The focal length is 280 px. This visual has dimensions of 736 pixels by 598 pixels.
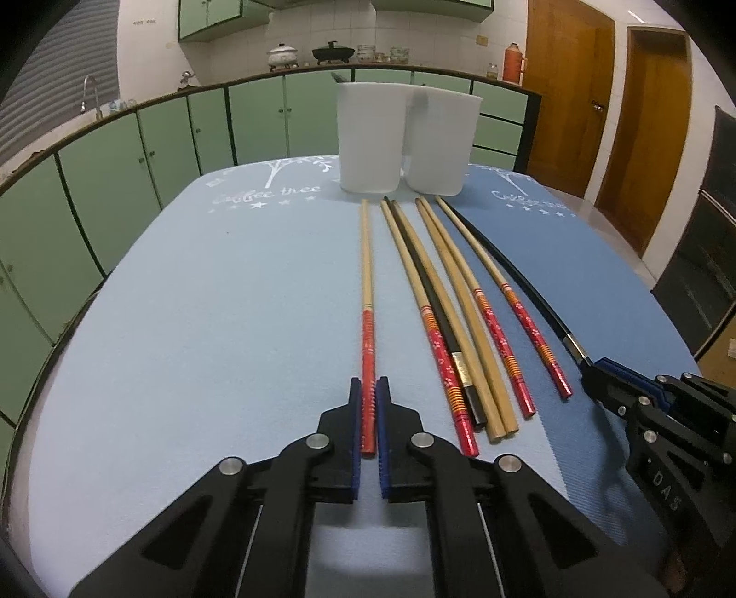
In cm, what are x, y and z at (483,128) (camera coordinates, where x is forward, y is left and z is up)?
(140.6, -72.9, 117.6)

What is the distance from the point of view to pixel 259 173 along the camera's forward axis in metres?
0.336

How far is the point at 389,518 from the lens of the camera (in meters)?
0.089

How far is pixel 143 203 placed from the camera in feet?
3.365

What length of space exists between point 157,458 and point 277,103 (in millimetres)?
2089

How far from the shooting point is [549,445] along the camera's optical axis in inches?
4.18

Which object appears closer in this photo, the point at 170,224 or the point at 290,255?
the point at 290,255

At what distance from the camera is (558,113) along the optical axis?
151.2 centimetres

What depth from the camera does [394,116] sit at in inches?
8.73

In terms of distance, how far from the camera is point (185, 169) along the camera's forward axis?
1277 millimetres

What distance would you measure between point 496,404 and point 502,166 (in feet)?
6.442

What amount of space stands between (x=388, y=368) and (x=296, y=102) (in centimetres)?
200.0

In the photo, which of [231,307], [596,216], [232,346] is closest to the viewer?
[232,346]

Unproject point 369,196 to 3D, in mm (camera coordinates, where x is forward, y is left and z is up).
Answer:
(281, -1, 123)

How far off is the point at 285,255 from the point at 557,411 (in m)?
0.206

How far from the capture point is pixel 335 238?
22.0cm

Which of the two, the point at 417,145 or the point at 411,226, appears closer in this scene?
the point at 411,226
